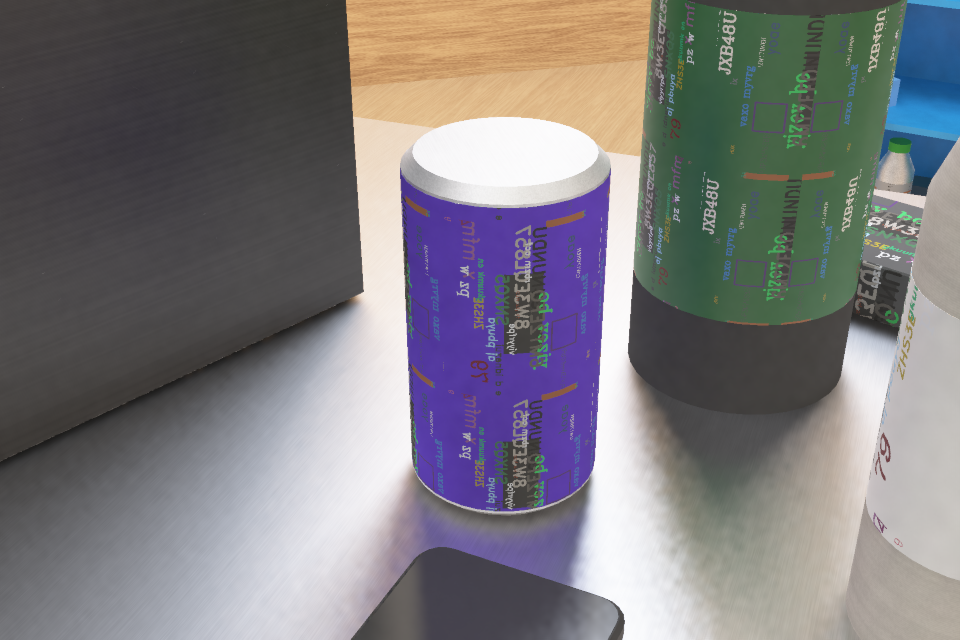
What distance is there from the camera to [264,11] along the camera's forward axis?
0.442m

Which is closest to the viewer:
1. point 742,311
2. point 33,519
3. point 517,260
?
point 517,260

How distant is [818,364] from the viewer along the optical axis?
450mm

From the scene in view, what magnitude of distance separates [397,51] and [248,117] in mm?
2470

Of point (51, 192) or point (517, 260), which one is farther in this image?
point (51, 192)

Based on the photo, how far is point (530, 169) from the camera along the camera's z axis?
35.1 cm

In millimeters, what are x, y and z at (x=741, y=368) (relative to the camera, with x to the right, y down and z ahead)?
(99, 18, 443)

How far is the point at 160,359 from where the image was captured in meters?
0.462

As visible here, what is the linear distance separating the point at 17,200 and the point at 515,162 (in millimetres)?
171

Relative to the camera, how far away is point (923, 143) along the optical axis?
5.990 feet

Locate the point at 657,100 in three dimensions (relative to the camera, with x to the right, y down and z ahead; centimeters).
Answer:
(6.4, -7.9, 42.1)

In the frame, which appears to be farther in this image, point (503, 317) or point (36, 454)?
point (36, 454)

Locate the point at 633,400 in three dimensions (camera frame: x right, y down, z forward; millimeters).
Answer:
(61, 32, 462)

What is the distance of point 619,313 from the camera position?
1.714 ft

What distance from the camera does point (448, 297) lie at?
0.360 meters

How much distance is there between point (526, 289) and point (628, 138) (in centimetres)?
226.0

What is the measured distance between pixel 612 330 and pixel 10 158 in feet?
0.827

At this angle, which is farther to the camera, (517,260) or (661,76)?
(661,76)

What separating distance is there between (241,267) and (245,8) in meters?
0.104

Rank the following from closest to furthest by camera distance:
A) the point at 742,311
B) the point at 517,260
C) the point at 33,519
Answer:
the point at 517,260
the point at 33,519
the point at 742,311

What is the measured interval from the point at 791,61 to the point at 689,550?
16.4 centimetres

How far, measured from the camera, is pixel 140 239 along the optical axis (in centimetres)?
43.6

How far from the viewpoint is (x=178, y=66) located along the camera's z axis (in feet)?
1.386
